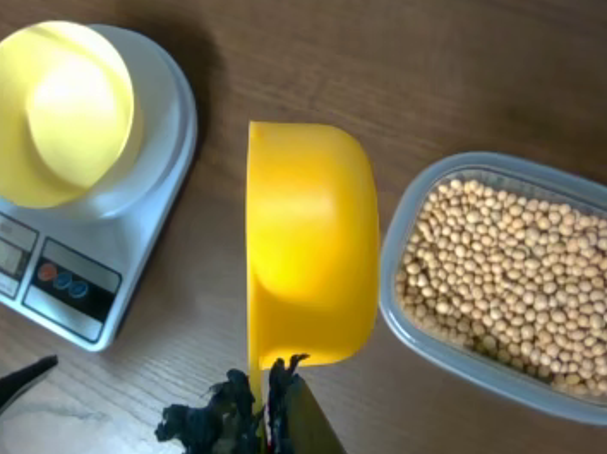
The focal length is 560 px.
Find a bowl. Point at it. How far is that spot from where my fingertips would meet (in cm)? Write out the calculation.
Where the fingertips would meet: pixel (243, 427), depth ≈ 9.5 cm
Bowl: pixel (515, 175), depth ≈ 30.5 cm
Ahead = object depth - fingertip depth = 30.5 - 9.5 = 21.0 cm
Right of the fingertips ≈ 14.9 cm
Down from the fingertips ≈ -6.1 cm
Distance = sqrt(ahead^2 + right^2 + down^2) = sqrt(21.0^2 + 14.9^2 + (-6.1)^2) = 26.5 cm
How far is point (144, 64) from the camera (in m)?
0.375
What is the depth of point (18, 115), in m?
0.385
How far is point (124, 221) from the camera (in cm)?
39.2
